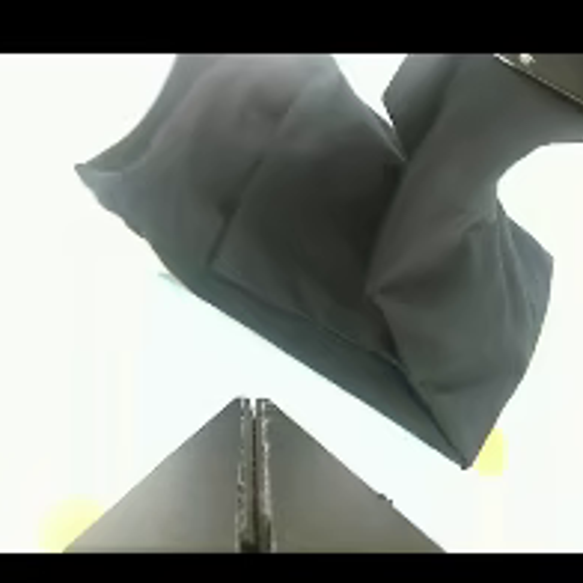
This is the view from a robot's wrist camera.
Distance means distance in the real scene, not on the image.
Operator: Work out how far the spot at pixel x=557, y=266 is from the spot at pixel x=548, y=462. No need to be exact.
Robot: 16cm
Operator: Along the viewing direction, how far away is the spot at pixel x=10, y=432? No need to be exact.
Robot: 34cm
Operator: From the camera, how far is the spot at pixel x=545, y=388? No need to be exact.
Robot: 57cm
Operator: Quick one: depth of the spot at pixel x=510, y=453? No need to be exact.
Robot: 54cm
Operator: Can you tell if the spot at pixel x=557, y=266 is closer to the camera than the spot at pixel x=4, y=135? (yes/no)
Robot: no
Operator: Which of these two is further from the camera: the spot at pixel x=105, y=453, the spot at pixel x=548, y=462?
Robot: the spot at pixel x=548, y=462
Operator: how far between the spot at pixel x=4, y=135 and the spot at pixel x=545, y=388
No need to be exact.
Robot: 44cm
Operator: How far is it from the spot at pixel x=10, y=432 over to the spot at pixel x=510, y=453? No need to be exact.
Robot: 36cm
